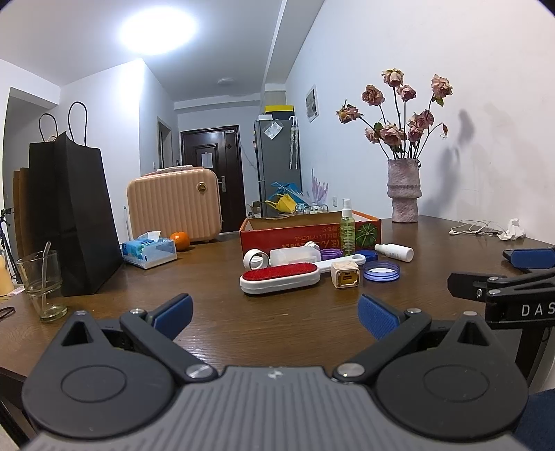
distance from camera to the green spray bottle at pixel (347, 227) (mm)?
I'd estimate 541 mm.

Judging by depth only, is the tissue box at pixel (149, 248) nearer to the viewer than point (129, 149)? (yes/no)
yes

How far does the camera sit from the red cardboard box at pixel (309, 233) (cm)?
The depth is 57.5 cm.

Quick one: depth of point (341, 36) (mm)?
Somewhere near 1532 mm.

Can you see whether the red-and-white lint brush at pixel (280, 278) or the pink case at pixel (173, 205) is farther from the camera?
The pink case is deeper.

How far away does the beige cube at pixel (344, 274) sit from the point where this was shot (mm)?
394 mm or so.

